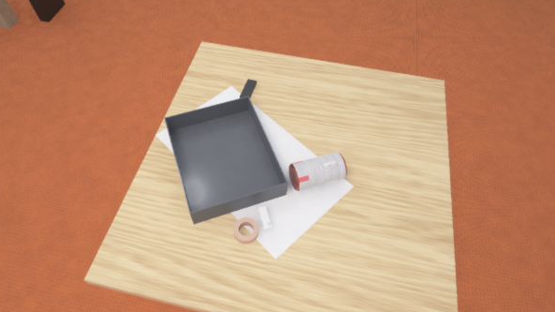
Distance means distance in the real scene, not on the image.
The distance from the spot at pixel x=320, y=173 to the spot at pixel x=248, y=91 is 34.4 centimeters.
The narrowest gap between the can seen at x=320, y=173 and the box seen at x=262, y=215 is 8.1 centimeters.
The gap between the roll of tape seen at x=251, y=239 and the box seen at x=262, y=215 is 1.1 centimeters.
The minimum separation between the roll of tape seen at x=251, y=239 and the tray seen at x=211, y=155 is 2.9 centimeters.
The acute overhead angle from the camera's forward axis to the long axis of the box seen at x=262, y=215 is 20°.
